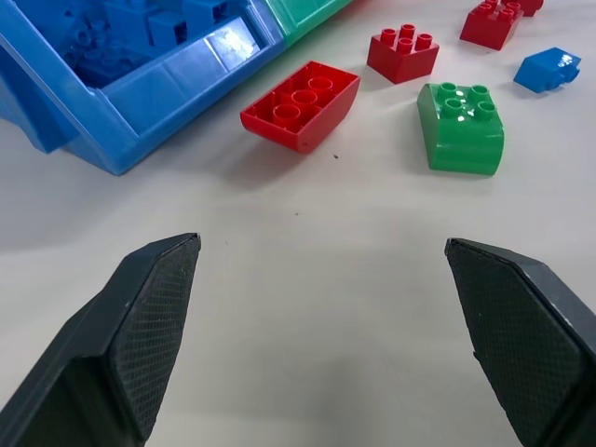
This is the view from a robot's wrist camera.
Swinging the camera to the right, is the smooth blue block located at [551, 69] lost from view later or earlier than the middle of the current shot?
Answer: Later.
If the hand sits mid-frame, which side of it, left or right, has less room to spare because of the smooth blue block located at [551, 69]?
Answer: Right.
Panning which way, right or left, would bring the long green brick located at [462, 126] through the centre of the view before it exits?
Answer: Right.
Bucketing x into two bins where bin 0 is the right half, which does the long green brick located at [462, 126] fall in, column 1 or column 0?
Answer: Column 0.
